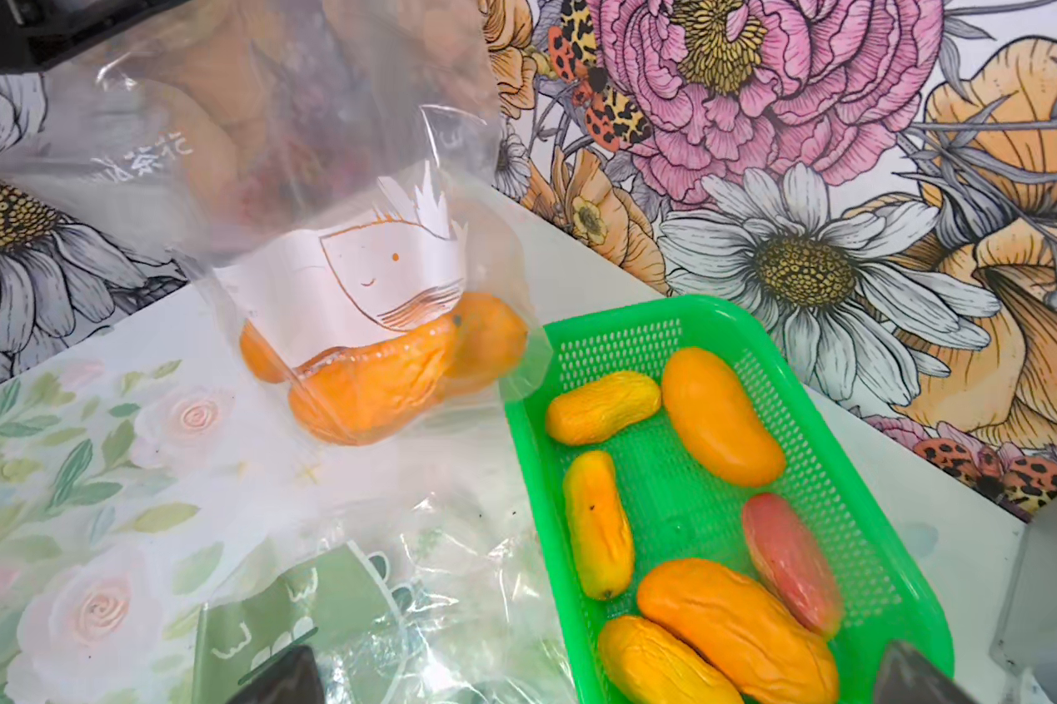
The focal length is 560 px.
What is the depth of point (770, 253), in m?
0.593
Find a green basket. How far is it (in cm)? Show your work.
Pixel: (885, 569)
Endpoints: (558, 612), (854, 466)
Span in the image = √((854 - 558)² + (612 - 466)²) = 330 px
True span ≈ 26.4 cm
Distance from the camera = focal length × true span / span in the image = 560 × 26.4 / 330 = 44.8 cm
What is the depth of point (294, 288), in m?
0.299
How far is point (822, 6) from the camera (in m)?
0.437
